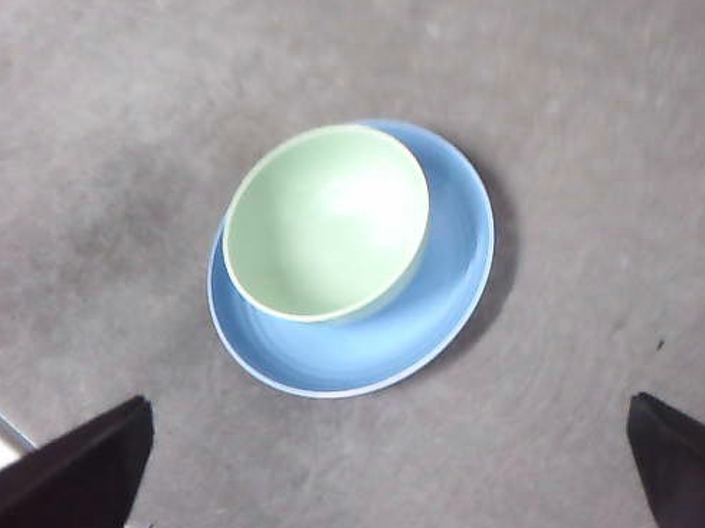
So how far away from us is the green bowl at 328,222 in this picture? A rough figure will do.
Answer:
Looks like 45 cm.
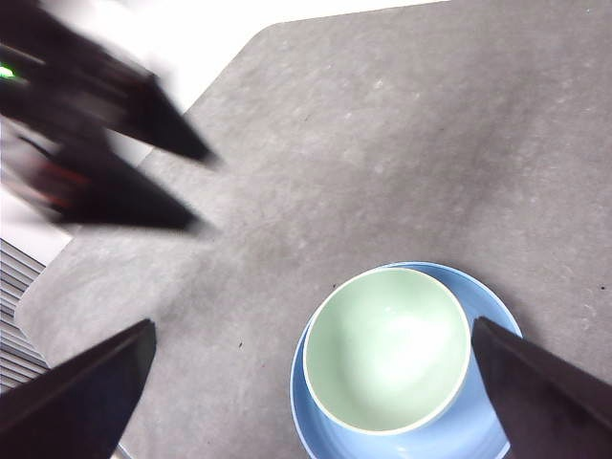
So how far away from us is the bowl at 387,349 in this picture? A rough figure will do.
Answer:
Looks like 39 cm.
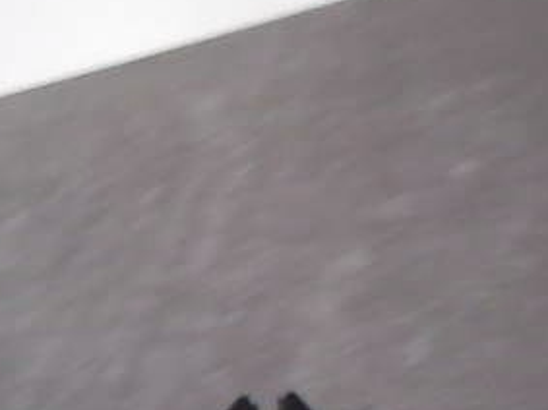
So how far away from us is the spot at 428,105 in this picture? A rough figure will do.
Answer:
Looks like 56 cm.
